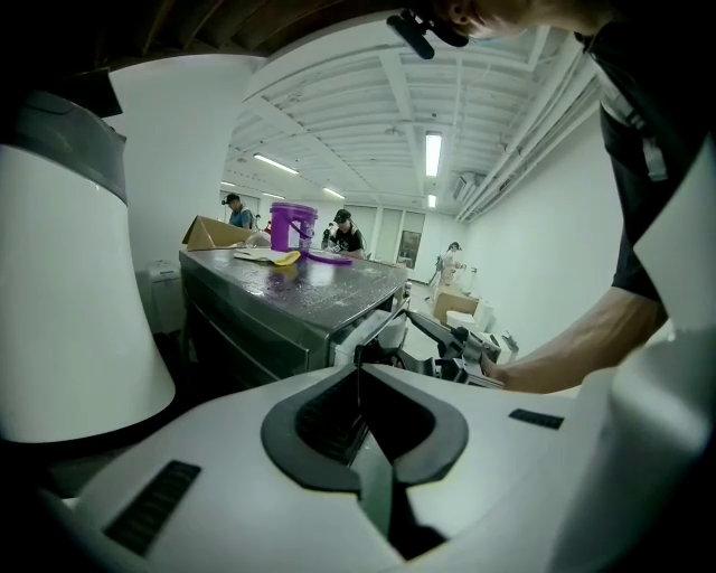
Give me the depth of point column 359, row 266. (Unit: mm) 538 millimeters.
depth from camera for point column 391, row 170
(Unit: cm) 327.0 centimeters.
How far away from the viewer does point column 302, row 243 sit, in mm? 534 millimeters.
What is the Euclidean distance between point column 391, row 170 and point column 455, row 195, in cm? 156.9 centimeters.
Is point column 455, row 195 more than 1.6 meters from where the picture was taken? Yes.
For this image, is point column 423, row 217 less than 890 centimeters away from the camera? Yes.
